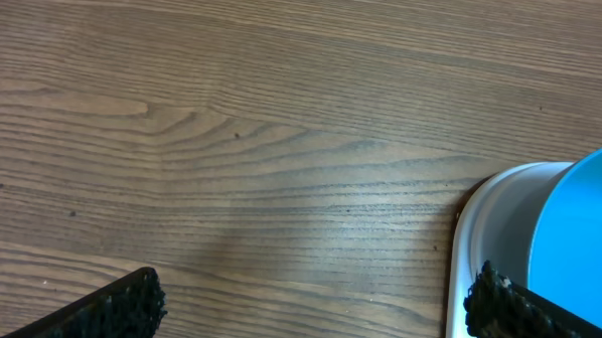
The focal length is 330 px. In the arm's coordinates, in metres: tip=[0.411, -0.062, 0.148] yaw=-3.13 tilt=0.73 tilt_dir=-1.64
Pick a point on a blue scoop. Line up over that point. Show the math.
Blue scoop: at (587, 251)
Spot straight below the gripper: (306, 271)
Error right in the image ≈ 0.188 m
Error up in the image ≈ 0.014 m
Image right, in the arm's axes = (cos(yaw), sin(yaw)) = (cos(-3.13), sin(-3.13)) = (-1.000, -0.012)
Image up, in the arm's axes = (-sin(yaw), cos(yaw)) = (0.012, -1.000)
Move = error right * image right + error up * image up = 0.188 * (-1.000, -0.012) + 0.014 * (0.012, -1.000) = (-0.188, -0.016) m
Goal = tip + move = (0.411, -0.062) + (-0.188, -0.016) = (0.223, -0.078) m
Length of the move = sqrt((-0.188)^2 + (-0.016)^2) = 0.189 m
Lined up to begin with (within 0.02 m)? 0.189 >= 0.02, so no
